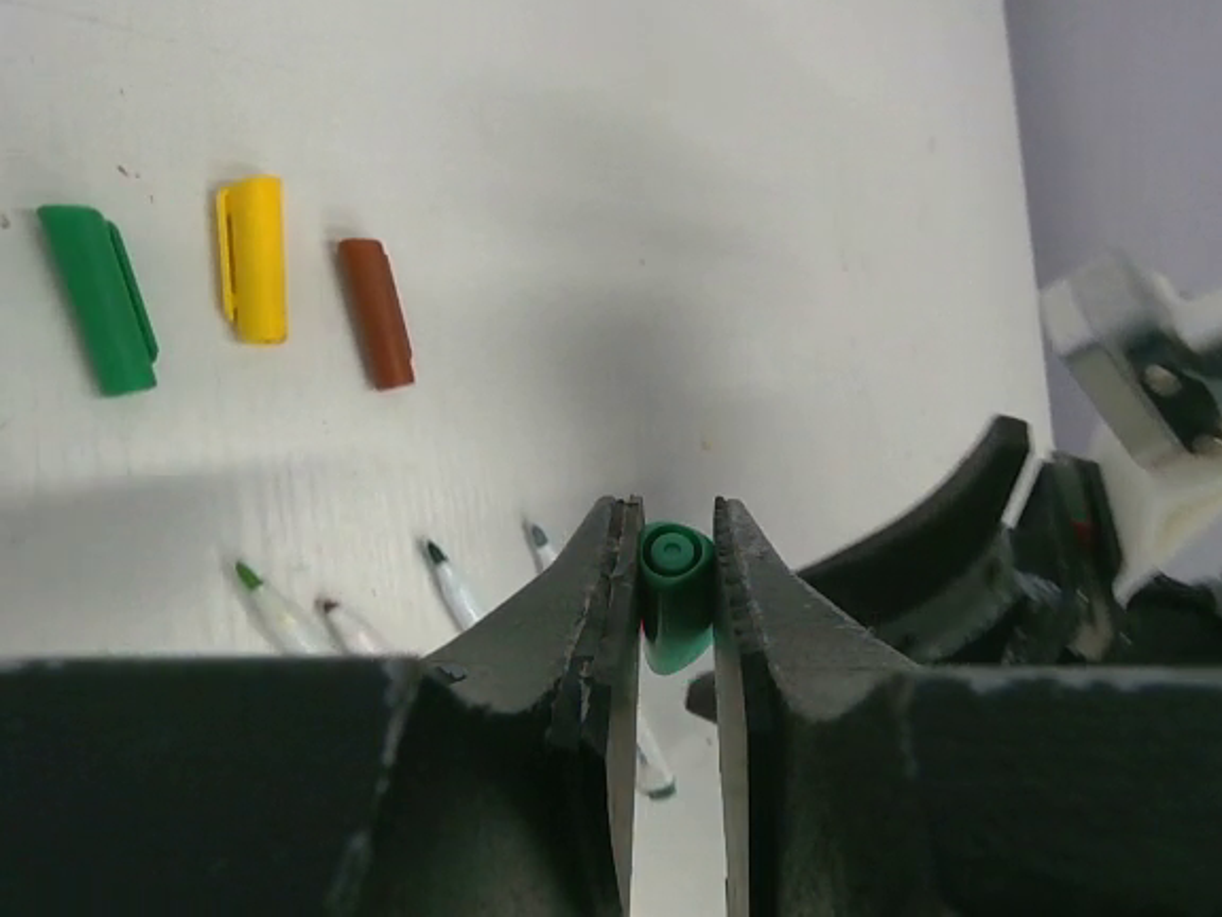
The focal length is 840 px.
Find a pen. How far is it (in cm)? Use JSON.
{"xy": [289, 629], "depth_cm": 20.5}
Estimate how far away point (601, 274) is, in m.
0.302
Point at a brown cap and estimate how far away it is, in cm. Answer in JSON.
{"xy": [374, 302], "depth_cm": 22.7}
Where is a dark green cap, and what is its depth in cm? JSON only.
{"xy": [92, 264], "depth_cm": 17.7}
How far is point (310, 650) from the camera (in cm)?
20.9
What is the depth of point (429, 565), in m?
0.241
